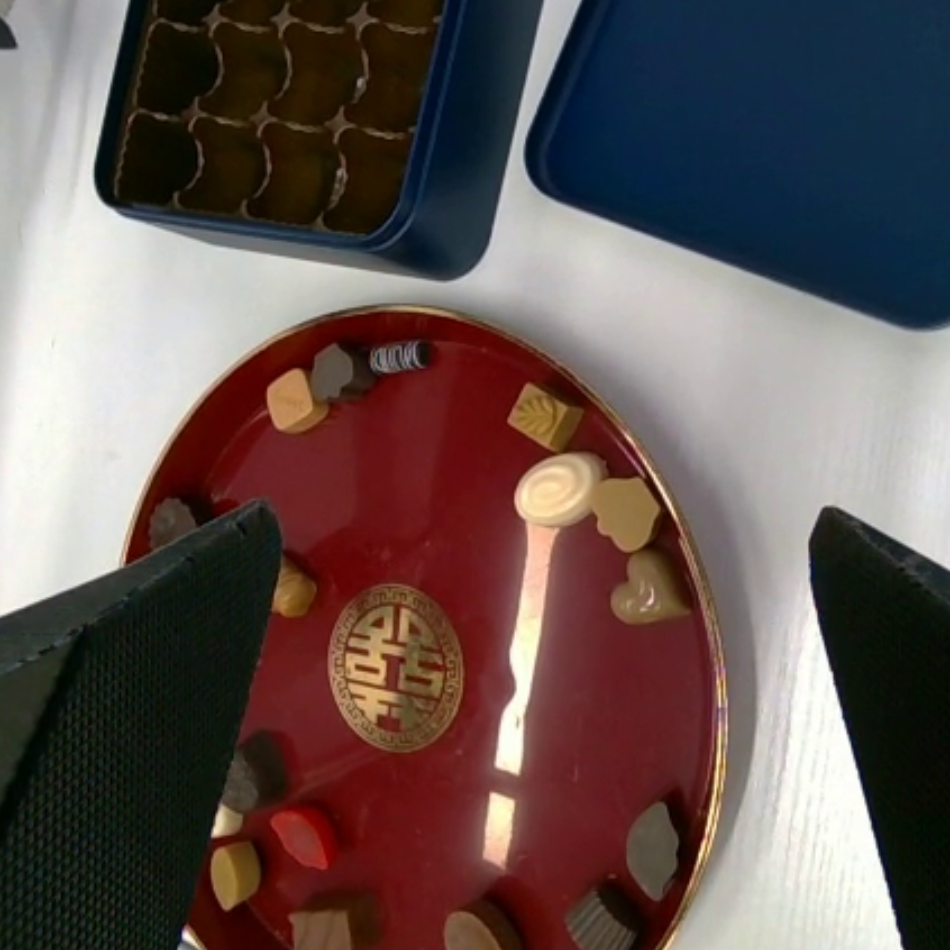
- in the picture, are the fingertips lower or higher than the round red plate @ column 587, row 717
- In the picture, the fingertips appear higher than the round red plate @ column 587, row 717.
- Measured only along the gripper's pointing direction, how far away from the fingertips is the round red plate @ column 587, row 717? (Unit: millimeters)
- 44 millimeters forward.
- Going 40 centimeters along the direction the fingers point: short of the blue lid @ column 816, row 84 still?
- No.
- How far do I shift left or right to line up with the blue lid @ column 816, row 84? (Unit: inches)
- Just about 4 inches right.
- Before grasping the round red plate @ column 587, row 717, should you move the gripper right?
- Yes.
